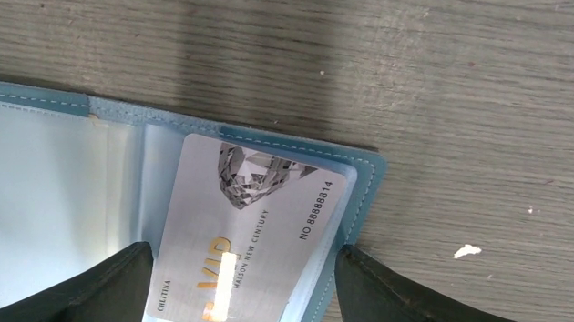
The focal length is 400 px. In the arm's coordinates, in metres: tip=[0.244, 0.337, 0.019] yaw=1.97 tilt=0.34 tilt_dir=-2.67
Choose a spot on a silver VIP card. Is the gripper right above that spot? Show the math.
Silver VIP card: at (254, 200)
Where the gripper would land: (240, 253)
Offset right in the image ~ 0.006 m
Offset up in the image ~ 0.025 m
Image right, in the arm's axes = (cos(yaw), sin(yaw)) = (cos(1.97), sin(1.97)) = (-0.389, 0.921)
Image up, in the arm's axes = (-sin(yaw), cos(yaw)) = (-0.921, -0.389)
Move = offset right * image right + offset up * image up = 0.006 * (-0.389, 0.921) + 0.025 * (-0.921, -0.389) = (-0.025, -0.004) m
Target = tip + move = (0.244, 0.337) + (-0.025, -0.004) = (0.219, 0.333) m
Distance to move = sqrt((-0.025)**2 + (-0.004)**2) = 0.025 m
Lined up (within 0.02 m)? 0.025 >= 0.02, so no
